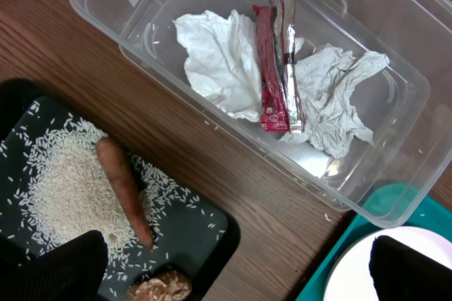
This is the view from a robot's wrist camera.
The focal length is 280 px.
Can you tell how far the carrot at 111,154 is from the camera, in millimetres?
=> 272 mm
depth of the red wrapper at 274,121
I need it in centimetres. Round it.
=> 27 cm
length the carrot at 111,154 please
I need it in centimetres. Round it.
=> 12 cm
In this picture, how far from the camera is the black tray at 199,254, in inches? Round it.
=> 12 in
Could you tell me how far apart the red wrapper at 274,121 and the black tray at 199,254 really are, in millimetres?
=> 169 mm
